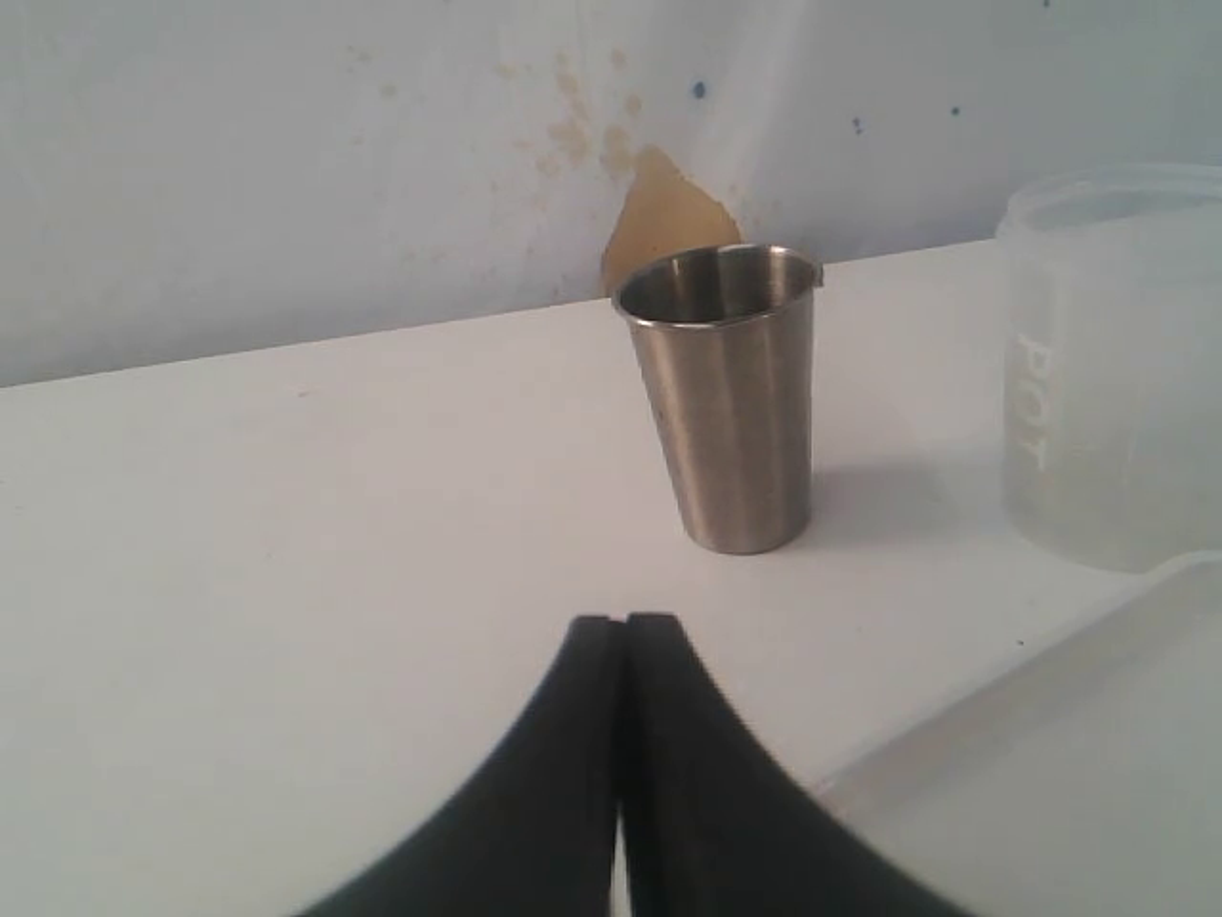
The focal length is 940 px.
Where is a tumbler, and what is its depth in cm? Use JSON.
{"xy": [726, 398], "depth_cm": 38.9}
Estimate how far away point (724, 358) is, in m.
0.375
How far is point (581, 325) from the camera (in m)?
0.714
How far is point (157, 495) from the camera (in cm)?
58.3
